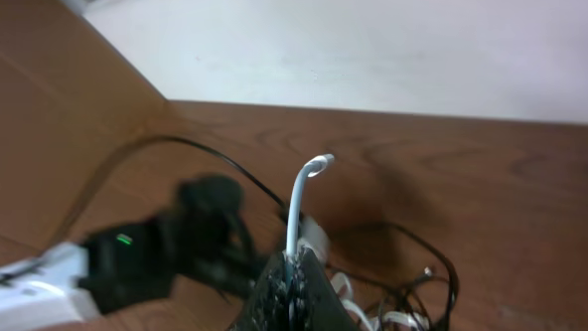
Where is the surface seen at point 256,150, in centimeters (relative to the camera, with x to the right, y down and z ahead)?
(-9.1, -3.6, 78.5)

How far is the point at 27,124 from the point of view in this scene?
841 millimetres

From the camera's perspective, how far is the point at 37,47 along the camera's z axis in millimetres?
832

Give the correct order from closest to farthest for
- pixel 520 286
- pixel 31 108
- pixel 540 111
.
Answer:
1. pixel 520 286
2. pixel 540 111
3. pixel 31 108

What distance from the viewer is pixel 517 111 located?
0.53 m

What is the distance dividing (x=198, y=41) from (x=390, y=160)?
52.3 cm

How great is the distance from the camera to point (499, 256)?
450mm

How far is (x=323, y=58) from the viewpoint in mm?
626

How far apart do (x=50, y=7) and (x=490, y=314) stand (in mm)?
1175

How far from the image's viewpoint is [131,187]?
933 mm

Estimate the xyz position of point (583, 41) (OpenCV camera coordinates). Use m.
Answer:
(0.356, -0.153, 0.405)

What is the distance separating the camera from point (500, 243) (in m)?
0.46

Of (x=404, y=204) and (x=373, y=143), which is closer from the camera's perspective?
(x=404, y=204)

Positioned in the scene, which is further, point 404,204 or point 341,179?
point 341,179

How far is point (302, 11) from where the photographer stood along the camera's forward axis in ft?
1.81

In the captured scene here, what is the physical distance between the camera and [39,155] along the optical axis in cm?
87.4

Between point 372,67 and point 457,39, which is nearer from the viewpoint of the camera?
point 457,39

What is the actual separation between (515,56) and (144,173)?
0.92 meters

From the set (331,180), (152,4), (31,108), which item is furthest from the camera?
(31,108)

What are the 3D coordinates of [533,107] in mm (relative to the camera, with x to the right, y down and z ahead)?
(377, -91, 514)

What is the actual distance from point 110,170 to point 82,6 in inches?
19.23

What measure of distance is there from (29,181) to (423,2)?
1043 mm

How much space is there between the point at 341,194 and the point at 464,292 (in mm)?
253
